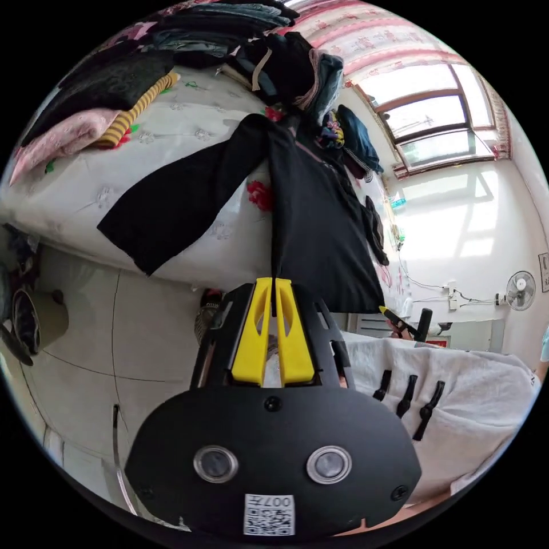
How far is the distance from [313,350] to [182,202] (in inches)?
10.45

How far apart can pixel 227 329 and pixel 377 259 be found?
100.1 cm

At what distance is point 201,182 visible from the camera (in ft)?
0.76

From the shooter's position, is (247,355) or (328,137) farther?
(328,137)

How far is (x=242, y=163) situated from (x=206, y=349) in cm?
34.7

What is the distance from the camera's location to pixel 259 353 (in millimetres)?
69

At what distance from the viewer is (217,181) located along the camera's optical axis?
0.24 m

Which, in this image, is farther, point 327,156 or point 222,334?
point 327,156

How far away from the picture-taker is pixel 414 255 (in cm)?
160.3

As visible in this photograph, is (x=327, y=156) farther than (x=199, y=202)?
Yes

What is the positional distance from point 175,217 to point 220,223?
75 mm

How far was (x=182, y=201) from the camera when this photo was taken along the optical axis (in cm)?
21.1

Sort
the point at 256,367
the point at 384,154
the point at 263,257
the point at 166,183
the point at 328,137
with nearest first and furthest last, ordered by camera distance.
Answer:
the point at 256,367 → the point at 166,183 → the point at 263,257 → the point at 328,137 → the point at 384,154

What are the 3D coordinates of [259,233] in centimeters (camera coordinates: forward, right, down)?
(30.3, -3.3, -8.8)

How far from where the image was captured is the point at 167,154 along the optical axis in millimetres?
194

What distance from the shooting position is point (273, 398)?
4.9 cm

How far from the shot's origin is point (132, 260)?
172 millimetres

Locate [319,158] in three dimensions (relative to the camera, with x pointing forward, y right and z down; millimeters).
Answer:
(519, 168, -476)

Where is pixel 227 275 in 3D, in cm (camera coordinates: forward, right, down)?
(27.0, -8.5, -0.5)

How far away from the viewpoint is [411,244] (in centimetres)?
164.8

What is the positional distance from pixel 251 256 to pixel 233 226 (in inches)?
2.49

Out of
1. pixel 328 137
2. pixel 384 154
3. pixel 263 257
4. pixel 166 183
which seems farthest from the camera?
pixel 384 154

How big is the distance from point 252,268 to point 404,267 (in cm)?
215.5
